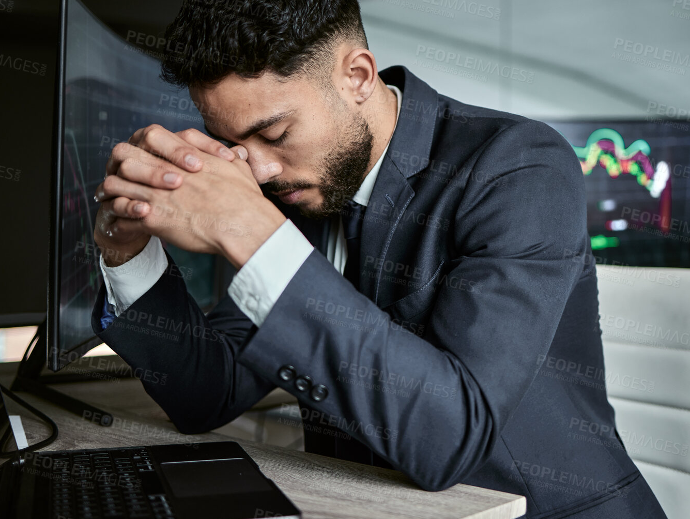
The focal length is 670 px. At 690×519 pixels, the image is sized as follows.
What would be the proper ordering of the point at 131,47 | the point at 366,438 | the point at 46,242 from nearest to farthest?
the point at 366,438 → the point at 131,47 → the point at 46,242

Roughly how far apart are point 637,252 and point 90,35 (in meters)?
3.47

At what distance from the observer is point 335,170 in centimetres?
107

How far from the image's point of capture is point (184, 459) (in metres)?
0.78

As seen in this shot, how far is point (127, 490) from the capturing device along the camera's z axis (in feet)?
2.23

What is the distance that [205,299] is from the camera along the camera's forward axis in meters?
2.01

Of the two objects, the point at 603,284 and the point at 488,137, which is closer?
the point at 488,137

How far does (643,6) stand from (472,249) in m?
3.25

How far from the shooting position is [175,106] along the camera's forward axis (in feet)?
5.29

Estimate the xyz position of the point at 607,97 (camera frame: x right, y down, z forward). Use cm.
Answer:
(162, -100, 408)

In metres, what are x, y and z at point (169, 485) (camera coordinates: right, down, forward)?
(-0.18, 0.23, 0.70)

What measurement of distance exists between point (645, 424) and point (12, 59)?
225cm

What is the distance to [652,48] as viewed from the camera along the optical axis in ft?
11.8

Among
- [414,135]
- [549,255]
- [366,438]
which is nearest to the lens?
[366,438]

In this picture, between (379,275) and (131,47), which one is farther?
(131,47)

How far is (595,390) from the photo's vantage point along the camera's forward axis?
1.05m

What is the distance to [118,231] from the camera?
2.93 ft

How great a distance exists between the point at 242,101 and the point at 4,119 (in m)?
1.60

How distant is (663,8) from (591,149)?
0.81 meters

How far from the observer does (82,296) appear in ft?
3.60

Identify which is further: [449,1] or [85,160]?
[449,1]

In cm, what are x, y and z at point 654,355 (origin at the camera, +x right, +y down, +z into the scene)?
(52, 16, 111)

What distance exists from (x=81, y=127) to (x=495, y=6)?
3.34 meters
